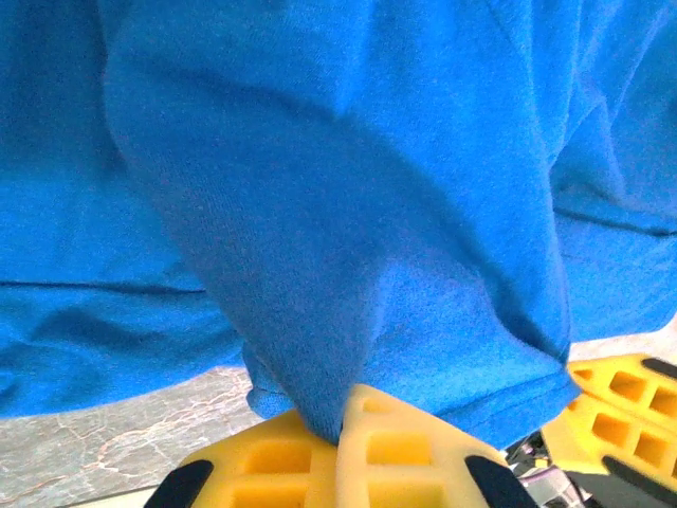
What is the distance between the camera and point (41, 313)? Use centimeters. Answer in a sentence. Point (41, 313) has a depth from the camera of 12.1 cm.
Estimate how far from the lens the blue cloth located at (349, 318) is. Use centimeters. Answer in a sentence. The blue cloth located at (349, 318) is at a depth of 9.6 cm.
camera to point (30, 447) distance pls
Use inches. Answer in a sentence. From the viewpoint of this photo, point (30, 447) is 6.3 in away.
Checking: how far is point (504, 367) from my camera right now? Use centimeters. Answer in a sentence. The z-distance from the camera to point (504, 367) is 13.4 cm.
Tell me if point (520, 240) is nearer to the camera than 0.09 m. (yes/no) no
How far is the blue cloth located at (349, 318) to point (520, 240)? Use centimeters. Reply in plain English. Straight-line distance, the blue cloth located at (349, 318) to point (520, 240): 8.2 cm.
